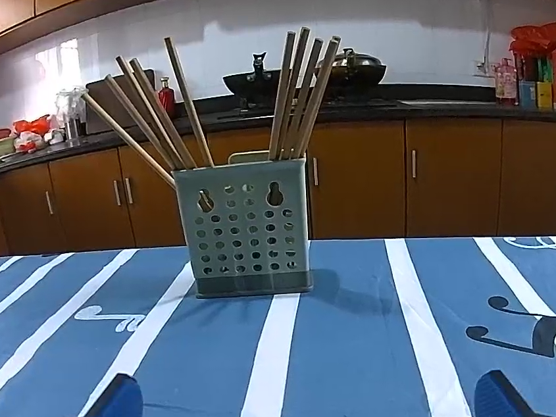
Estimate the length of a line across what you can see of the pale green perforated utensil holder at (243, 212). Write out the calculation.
Actual size ≈ 12.7 cm
Opposite edges: (183, 228), (307, 219)
Size in pixels = √((307 - 183)² + (228 - 219)²) = 124 px
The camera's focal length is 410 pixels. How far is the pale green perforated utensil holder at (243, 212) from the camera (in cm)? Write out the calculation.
Depth = focal length · actual size / size in pixels = 410 · 12.7 / 124 = 42.0 cm
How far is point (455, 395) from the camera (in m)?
0.269
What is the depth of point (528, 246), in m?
0.513
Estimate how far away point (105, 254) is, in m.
0.574
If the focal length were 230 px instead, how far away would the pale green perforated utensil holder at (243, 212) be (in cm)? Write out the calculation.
Depth = focal length · actual size / size in pixels = 230 · 12.7 / 124 = 23.6 cm
